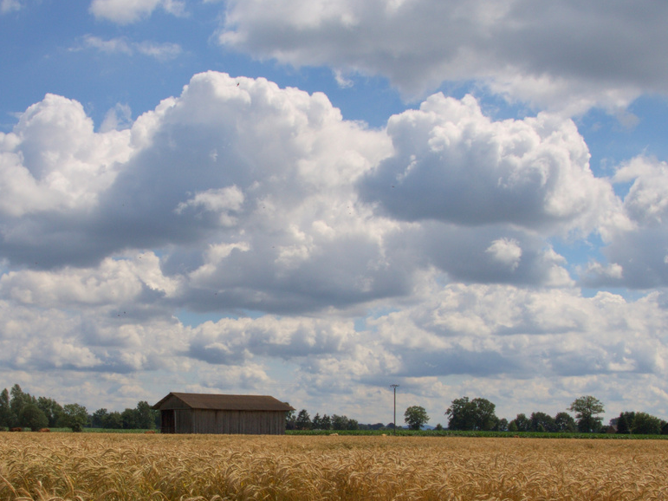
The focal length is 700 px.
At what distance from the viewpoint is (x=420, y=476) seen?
8.57m

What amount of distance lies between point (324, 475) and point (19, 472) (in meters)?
4.14

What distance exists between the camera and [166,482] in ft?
29.1

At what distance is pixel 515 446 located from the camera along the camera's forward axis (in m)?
29.7

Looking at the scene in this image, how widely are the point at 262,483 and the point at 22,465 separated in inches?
138

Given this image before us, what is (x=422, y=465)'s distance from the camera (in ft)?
31.3

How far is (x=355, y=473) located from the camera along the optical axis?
29.1ft

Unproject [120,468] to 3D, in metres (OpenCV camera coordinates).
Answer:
(-2.94, 3.04, 9.34)

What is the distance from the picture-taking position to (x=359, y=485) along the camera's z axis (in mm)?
8451

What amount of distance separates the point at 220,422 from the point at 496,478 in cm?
5460

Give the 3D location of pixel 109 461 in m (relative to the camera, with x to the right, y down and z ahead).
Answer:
(-3.26, 3.09, 9.82)

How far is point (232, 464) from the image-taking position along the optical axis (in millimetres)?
9728

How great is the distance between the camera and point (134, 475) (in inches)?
342

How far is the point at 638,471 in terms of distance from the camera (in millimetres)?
9537

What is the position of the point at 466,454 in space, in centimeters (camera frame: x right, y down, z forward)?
(276, 431, 1416)
